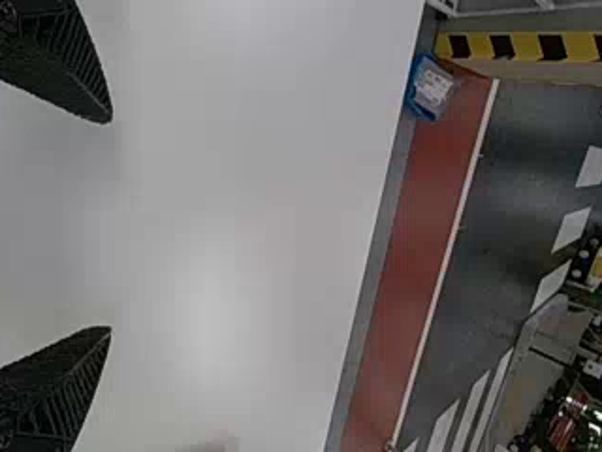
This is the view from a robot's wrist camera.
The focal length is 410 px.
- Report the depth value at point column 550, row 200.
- 4.81 metres
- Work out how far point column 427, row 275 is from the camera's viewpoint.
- 2.73 metres
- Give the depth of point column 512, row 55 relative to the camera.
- 1.80 metres
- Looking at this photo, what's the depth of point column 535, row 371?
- 7.11 metres
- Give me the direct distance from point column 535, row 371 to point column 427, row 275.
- 5.78 metres
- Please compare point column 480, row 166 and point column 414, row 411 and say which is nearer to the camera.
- Point column 480, row 166
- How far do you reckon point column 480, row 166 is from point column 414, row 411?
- 2.04 metres
